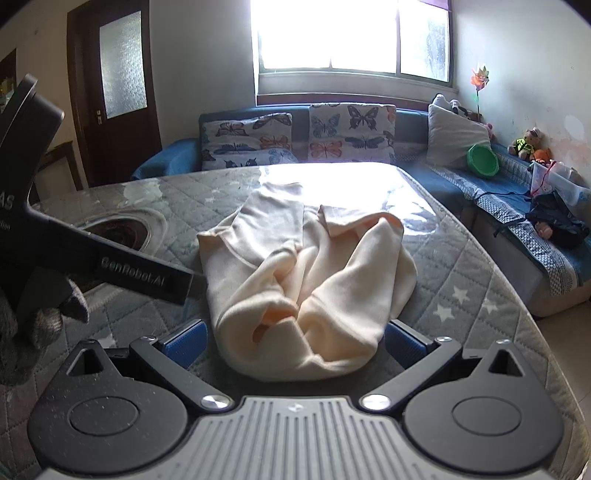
<question>I'm wondering how far the surface at (x=111, y=139) is from the surface at (x=257, y=68). (in cm)</question>
<answer>147 cm</answer>
<question>Distance of the surface at (x=438, y=219) from the lens (cm)?</question>
<answer>39 cm</answer>
<question>Which is nearer to us in this shot, the surface at (x=362, y=252) or the surface at (x=111, y=139)?</question>
<answer>the surface at (x=362, y=252)</answer>
<question>How far back from the lens is the surface at (x=235, y=26) (cm)?</question>
<answer>142 cm</answer>
<question>Which is at a greater distance from the camera, the surface at (x=87, y=217) or the surface at (x=257, y=68)?</question>
<answer>the surface at (x=257, y=68)</answer>
<question>how far is it the surface at (x=438, y=219) to the surface at (x=235, y=26)
(in cm)</question>
<answer>200 cm</answer>
